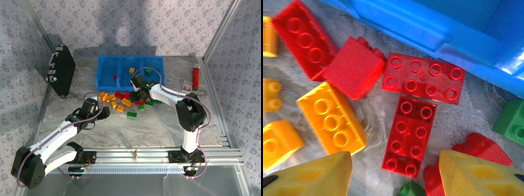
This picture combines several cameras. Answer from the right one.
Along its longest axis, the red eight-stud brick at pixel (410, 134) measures 6.2 centimetres.
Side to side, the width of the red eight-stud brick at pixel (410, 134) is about 3.1 centimetres.
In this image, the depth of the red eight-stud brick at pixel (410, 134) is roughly 13.0 centimetres.
